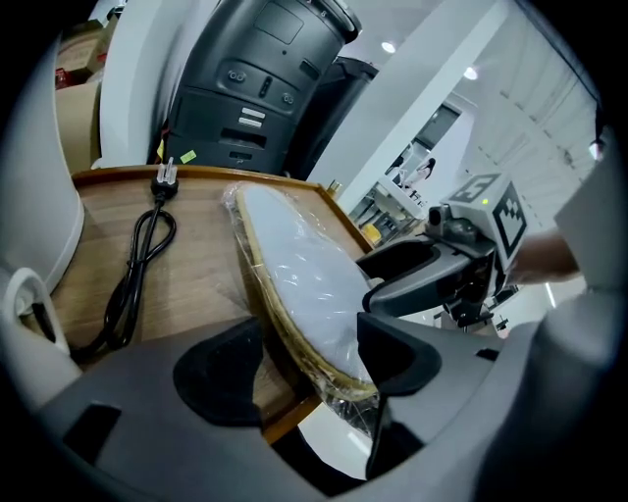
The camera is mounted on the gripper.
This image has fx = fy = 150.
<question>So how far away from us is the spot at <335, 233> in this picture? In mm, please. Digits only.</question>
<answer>267</answer>
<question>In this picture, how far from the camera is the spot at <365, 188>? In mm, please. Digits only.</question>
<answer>706</answer>
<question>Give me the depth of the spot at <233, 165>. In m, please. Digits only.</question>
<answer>0.569</answer>
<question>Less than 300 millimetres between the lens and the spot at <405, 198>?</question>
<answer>no</answer>
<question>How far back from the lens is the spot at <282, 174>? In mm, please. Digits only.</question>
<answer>947</answer>
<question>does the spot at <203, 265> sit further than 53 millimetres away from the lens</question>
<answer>yes</answer>
